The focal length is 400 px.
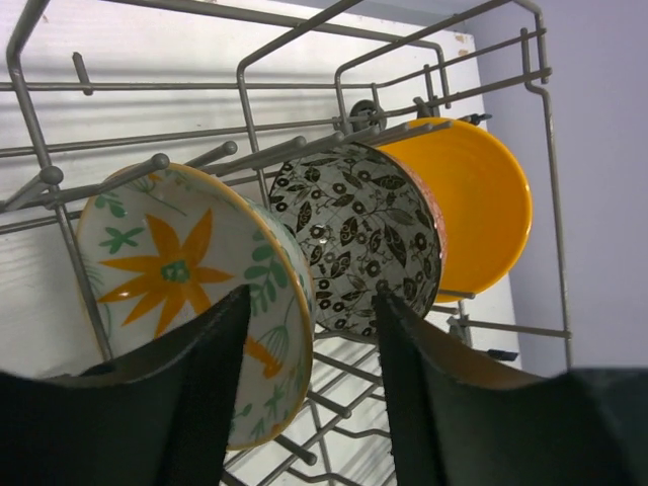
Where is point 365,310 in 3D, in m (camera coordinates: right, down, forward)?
(0.022, 0.040, 0.248)

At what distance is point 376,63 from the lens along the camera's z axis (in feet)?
1.277

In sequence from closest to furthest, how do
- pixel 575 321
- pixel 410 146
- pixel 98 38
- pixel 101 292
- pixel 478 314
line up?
pixel 101 292
pixel 98 38
pixel 410 146
pixel 478 314
pixel 575 321

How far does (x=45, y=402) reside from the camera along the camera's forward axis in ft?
0.143

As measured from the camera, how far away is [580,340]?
0.644 metres

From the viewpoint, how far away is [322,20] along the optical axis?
6.99 inches

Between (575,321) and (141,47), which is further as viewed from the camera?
(575,321)

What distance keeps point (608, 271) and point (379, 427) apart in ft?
1.497

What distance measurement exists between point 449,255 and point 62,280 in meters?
0.227

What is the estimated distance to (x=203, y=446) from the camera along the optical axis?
9.3cm

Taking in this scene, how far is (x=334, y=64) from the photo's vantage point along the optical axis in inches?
13.56

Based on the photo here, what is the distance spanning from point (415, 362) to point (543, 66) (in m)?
0.241

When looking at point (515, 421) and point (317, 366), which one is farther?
point (317, 366)

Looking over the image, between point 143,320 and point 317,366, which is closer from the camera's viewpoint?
point 143,320

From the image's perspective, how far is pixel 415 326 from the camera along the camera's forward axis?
0.336 ft

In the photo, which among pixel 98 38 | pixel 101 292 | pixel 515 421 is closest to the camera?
pixel 515 421

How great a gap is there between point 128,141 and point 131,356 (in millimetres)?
152

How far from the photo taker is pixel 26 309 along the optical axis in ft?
0.572

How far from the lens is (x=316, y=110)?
0.327 meters

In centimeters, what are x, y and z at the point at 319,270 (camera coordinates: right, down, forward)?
(-0.8, 1.6, 26.6)

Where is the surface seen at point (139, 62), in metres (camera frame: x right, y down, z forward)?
(-0.109, -0.105, 0.223)

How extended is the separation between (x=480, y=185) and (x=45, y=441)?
0.259 metres

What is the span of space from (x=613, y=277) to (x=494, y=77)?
13.87 inches
